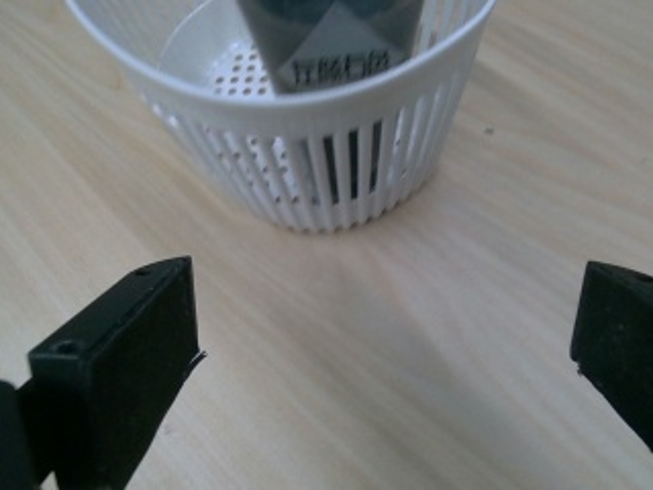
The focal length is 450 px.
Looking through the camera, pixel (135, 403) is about 0.07 m away.
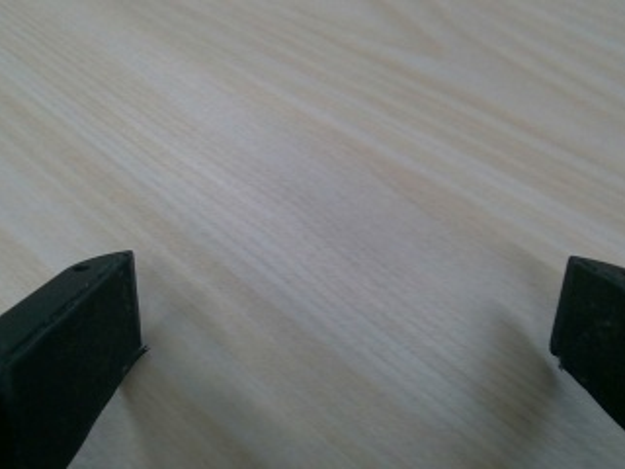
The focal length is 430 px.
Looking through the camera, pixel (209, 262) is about 0.11 m away.
